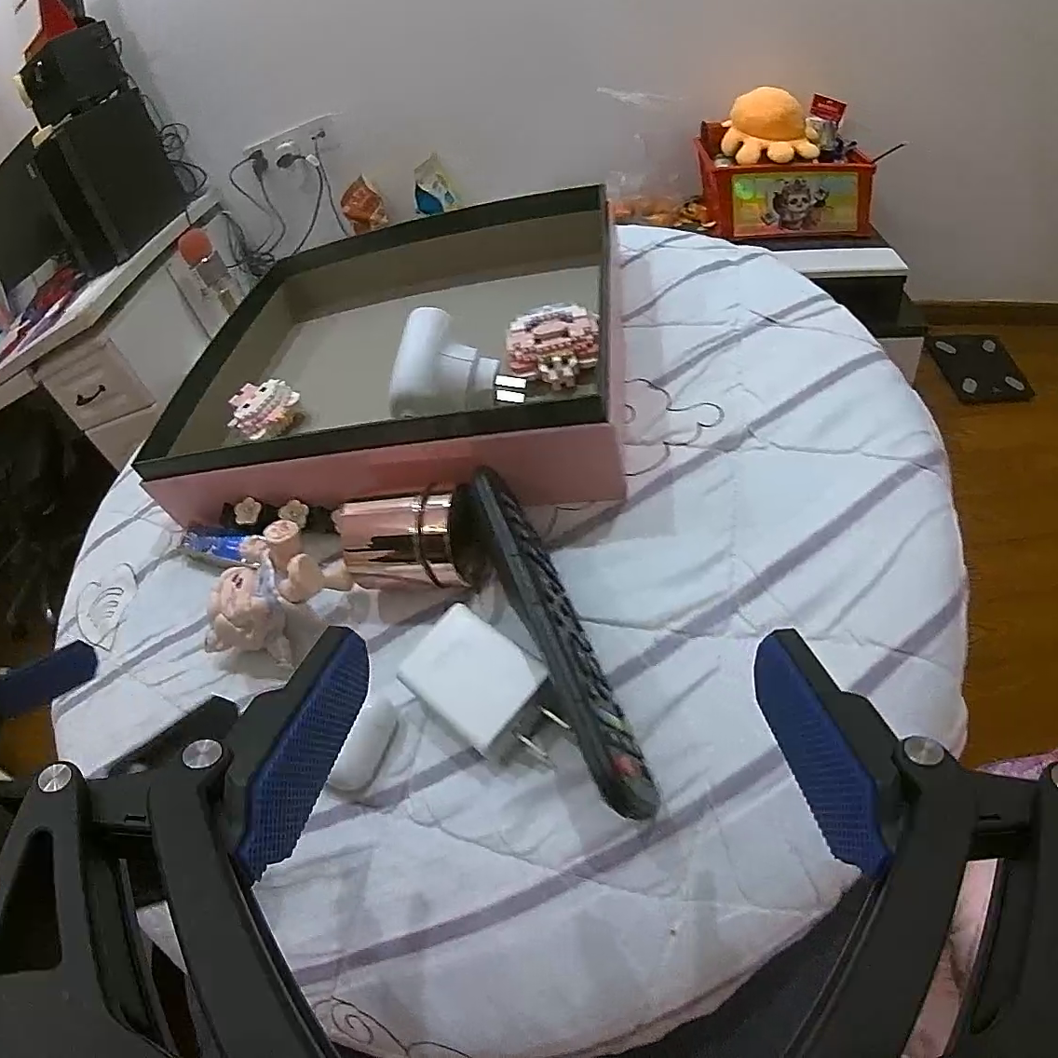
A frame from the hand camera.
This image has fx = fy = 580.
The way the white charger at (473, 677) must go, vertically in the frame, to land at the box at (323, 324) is up.
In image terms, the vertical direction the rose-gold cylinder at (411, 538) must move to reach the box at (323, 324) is up.
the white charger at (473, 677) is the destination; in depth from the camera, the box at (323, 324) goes closer
